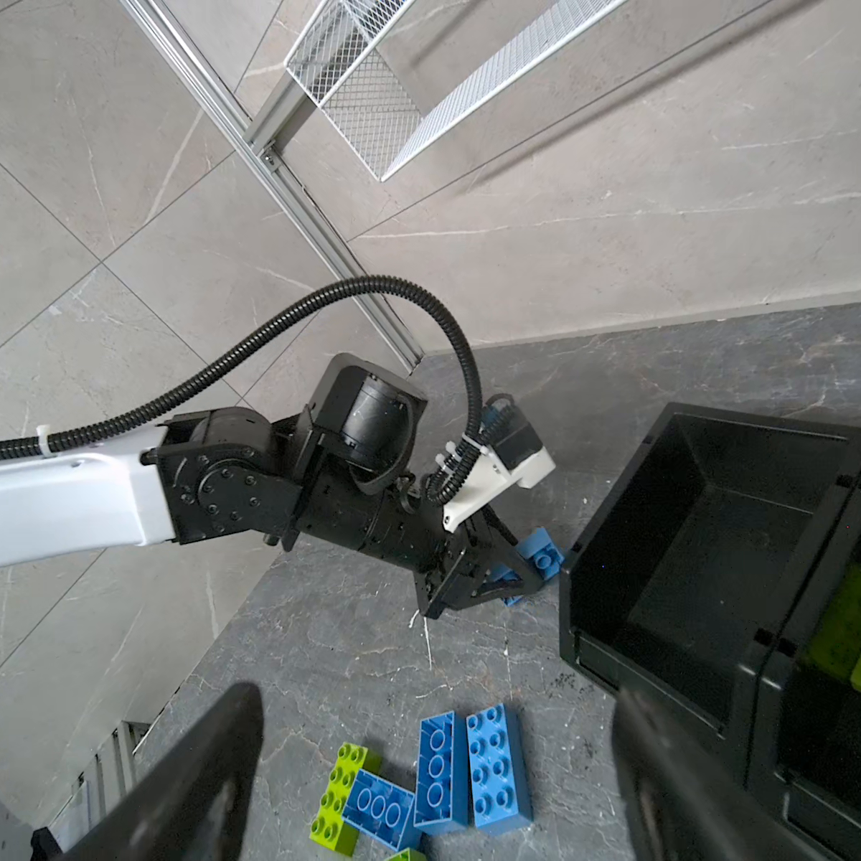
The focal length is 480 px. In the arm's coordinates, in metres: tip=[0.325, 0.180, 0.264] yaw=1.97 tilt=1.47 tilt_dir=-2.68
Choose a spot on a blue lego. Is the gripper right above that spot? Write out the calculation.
Blue lego: at (540, 554)
Going straight down, the gripper lands: below the picture
Gap right in the picture ≈ -0.042 m
Gap up in the picture ≈ 0.234 m
Picture right, in the arm's axes = (cos(yaw), sin(yaw)) = (cos(1.97), sin(1.97)) = (-0.389, 0.921)
Picture up, in the arm's axes = (-sin(yaw), cos(yaw)) = (-0.921, -0.389)
Move = gap right × picture right + gap up × picture up = -0.042 × (-0.389, 0.921) + 0.234 × (-0.921, -0.389) = (-0.199, -0.130) m
Goal = tip + move = (0.325, 0.180) + (-0.199, -0.130) = (0.126, 0.050) m
Length of the move = √((-0.199)² + (-0.130)²) = 0.238 m
Lined up (within 0.02 m)? 0.238 ≥ 0.02, so no
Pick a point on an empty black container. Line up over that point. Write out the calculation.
Empty black container: at (673, 582)
Going straight down, the gripper lands: below the picture
Gap right in the picture ≈ 0.044 m
Gap up in the picture ≈ 0.174 m
Picture right, in the arm's axes = (cos(yaw), sin(yaw)) = (cos(1.97), sin(1.97)) = (-0.389, 0.921)
Picture up, in the arm's axes = (-sin(yaw), cos(yaw)) = (-0.921, -0.389)
Move = gap right × picture right + gap up × picture up = 0.044 × (-0.389, 0.921) + 0.174 × (-0.921, -0.389) = (-0.177, -0.027) m
Goal = tip + move = (0.325, 0.180) + (-0.177, -0.027) = (0.148, 0.153) m
Length of the move = √((-0.177)² + (-0.027)²) = 0.179 m
Lined up before the move (within 0.02 m)? 0.179 ≥ 0.02, so no
